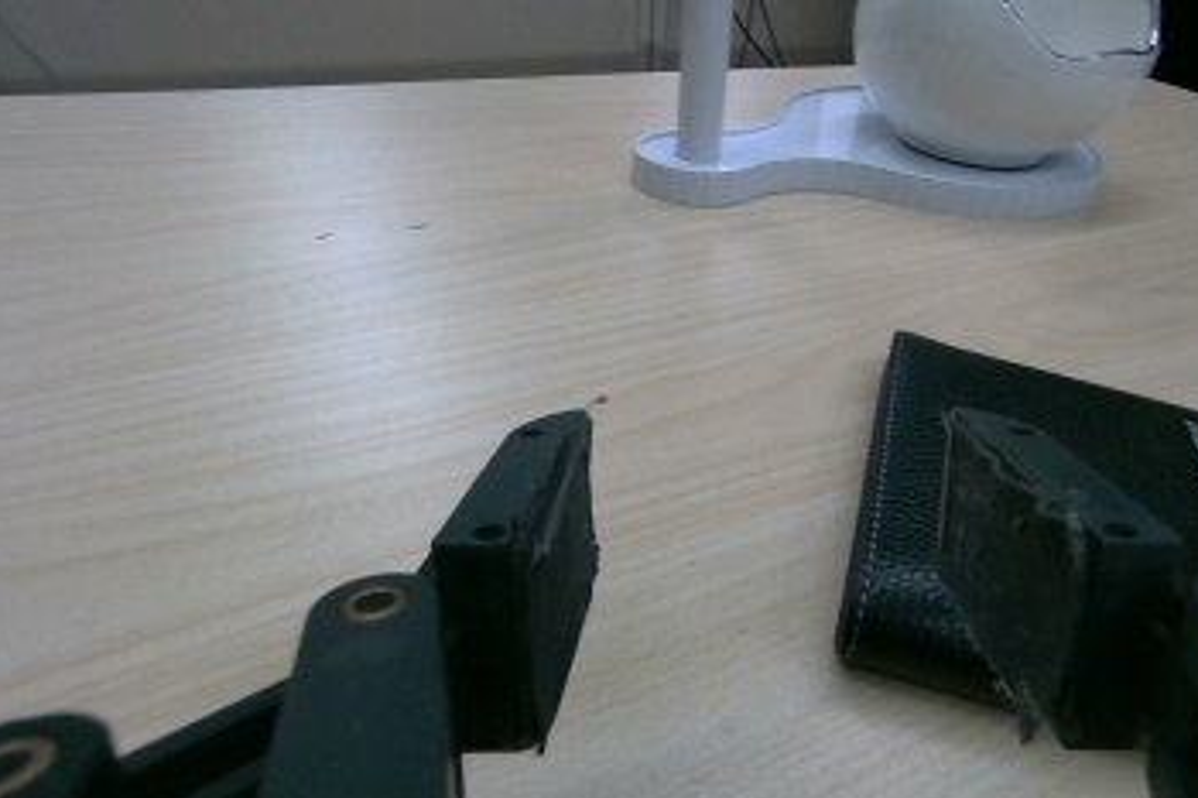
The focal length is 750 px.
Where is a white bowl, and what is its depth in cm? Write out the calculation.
Pixel: (997, 77)
Opposite edges: (867, 83), (1141, 83)
Apparent span = 1141 - 867 = 274 px
Physical span ≈ 11.6 cm
Distance = focal length · physical span / apparent span = 750 · 11.6 / 274 = 31.8 cm
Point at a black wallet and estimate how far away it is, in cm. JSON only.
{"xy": [1165, 450], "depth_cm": 18.5}
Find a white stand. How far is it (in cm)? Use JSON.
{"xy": [826, 148], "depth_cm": 34.9}
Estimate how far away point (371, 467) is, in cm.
17.6
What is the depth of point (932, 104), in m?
0.324
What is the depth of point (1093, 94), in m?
0.308
